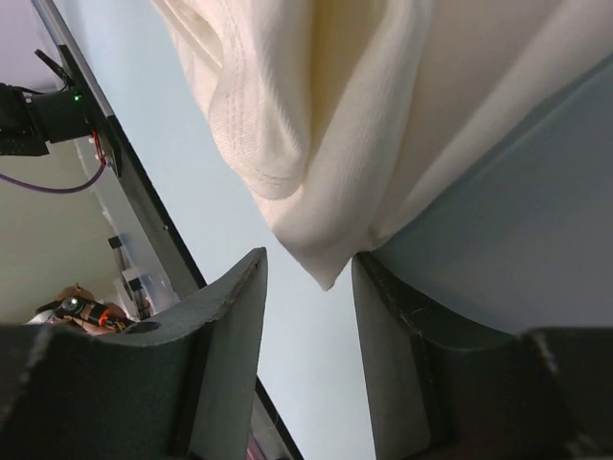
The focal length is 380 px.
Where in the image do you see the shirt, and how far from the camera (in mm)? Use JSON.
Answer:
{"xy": [364, 115], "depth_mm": 99}

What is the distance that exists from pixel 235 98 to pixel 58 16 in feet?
1.944

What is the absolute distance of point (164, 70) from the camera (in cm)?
27.3

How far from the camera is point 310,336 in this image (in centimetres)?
23.4

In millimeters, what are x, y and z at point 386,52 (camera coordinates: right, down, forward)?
(18, -39, 91)

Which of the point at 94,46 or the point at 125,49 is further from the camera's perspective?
the point at 94,46

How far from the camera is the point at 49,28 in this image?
58.3 centimetres

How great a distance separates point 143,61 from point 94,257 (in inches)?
74.09

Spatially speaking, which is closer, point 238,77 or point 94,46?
point 238,77

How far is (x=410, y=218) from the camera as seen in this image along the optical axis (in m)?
0.119

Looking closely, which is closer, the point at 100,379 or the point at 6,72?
the point at 100,379

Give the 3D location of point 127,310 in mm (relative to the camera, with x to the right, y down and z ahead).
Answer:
(-556, 303, 1093)

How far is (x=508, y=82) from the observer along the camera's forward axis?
89mm

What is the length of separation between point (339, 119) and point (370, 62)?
17 mm

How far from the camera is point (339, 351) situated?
0.211 metres

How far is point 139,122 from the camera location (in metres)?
0.379

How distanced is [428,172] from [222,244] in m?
0.228

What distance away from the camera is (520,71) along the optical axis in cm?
8.6
